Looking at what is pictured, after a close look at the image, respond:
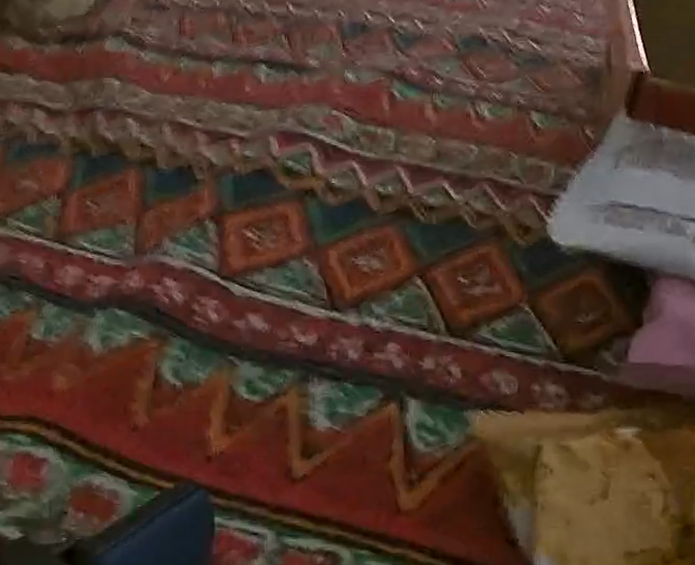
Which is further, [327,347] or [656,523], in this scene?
[327,347]

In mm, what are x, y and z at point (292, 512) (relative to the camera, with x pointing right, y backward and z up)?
(-13, -172, -52)

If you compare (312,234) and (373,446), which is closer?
(373,446)

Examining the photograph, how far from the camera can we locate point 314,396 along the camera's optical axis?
203mm

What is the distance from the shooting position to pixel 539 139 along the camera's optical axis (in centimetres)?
33.5

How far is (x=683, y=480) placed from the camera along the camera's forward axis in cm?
14.9

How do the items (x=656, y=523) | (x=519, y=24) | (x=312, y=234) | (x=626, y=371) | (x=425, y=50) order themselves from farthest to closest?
(x=519, y=24)
(x=425, y=50)
(x=312, y=234)
(x=626, y=371)
(x=656, y=523)

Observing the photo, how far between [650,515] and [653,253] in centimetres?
6.6

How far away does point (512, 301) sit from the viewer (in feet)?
0.784

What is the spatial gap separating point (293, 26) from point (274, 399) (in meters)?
0.312

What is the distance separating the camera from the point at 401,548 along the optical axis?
0.164m

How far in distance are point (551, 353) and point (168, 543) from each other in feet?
0.450

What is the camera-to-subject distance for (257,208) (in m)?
0.278

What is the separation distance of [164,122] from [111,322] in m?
0.139

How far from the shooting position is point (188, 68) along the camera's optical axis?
1.284 feet

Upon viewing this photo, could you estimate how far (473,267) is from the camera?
0.253 m

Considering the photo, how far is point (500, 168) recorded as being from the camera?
1.018ft

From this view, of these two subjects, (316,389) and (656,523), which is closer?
(656,523)

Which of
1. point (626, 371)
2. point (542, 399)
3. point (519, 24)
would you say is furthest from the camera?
point (519, 24)

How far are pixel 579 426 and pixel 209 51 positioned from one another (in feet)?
1.075

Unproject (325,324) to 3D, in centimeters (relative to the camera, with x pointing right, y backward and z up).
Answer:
(-0.6, -22.6, -1.2)

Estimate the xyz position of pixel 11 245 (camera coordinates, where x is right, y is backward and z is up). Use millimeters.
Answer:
(-120, -256, 13)

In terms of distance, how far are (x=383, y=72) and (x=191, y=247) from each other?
17.9cm
